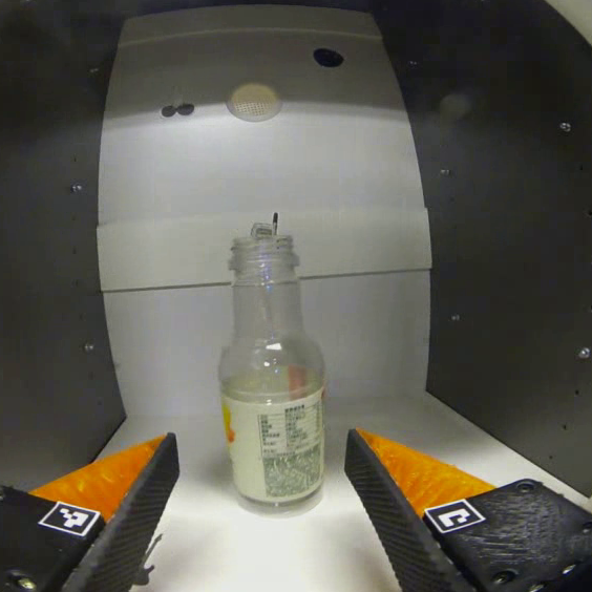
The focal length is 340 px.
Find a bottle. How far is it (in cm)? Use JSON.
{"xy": [274, 378], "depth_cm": 15.8}
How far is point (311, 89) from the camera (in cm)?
30.4
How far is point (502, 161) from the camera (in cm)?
19.1
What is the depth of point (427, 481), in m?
0.091
